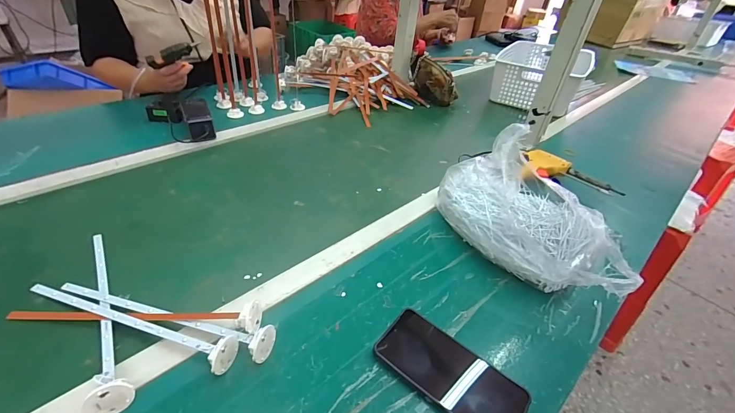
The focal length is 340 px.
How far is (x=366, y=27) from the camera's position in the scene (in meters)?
1.657

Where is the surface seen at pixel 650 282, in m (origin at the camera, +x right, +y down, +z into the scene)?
(0.921, 0.247, 1.116)

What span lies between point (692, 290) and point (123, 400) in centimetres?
216.1

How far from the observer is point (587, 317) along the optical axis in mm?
466

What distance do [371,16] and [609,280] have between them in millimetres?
1549

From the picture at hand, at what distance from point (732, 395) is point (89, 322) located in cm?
182.1

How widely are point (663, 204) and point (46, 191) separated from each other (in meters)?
1.176

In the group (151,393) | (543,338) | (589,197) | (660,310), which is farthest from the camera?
(660,310)

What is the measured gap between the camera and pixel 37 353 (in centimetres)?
37.5

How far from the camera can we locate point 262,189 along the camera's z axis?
0.638 meters

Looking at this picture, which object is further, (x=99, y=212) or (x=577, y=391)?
(x=577, y=391)

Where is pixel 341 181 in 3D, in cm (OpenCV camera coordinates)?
(-5.1, -5.0, 68.1)

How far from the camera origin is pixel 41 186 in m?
0.580

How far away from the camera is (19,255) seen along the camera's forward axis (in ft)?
1.534

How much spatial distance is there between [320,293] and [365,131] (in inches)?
20.50

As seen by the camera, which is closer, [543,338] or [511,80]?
[543,338]

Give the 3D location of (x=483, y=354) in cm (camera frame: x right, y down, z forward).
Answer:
(13.7, 17.5, 40.5)

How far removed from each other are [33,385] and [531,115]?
0.968 m

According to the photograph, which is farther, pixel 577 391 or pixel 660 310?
pixel 660 310

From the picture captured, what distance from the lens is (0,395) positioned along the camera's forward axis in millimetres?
339

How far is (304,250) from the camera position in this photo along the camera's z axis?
1.713ft

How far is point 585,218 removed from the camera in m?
0.472

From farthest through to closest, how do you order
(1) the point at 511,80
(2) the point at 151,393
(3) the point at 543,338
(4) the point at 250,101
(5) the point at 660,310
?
1. (5) the point at 660,310
2. (1) the point at 511,80
3. (4) the point at 250,101
4. (3) the point at 543,338
5. (2) the point at 151,393
